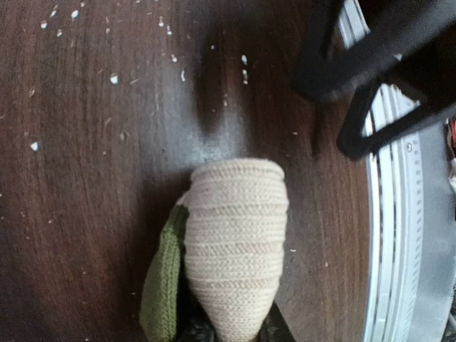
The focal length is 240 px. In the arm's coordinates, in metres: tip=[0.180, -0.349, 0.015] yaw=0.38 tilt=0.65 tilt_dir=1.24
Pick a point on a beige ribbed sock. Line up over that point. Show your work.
Beige ribbed sock: pixel (236, 199)
Where the gripper would land: (224, 291)
Error right in the picture ≈ -0.014 m (measured parallel to the ground, though from here the point appears right of the landing spot)
Error up in the picture ≈ 0.045 m
Picture right, in the arm's axes = (cos(yaw), sin(yaw)) = (cos(0.38), sin(0.38)) = (0.929, 0.371)
Picture up, in the arm's axes = (-sin(yaw), cos(yaw)) = (-0.371, 0.929)
Move = error right × picture right + error up × picture up = -0.014 × (0.929, 0.371) + 0.045 × (-0.371, 0.929) = (-0.030, 0.037) m
Goal = tip + move = (0.180, -0.349) + (-0.030, 0.037) = (0.150, -0.312) m
Length of the move = √((-0.030)² + 0.037²) = 0.048 m
Lined up already (within 0.02 m)? 0.048 ≥ 0.02, so no
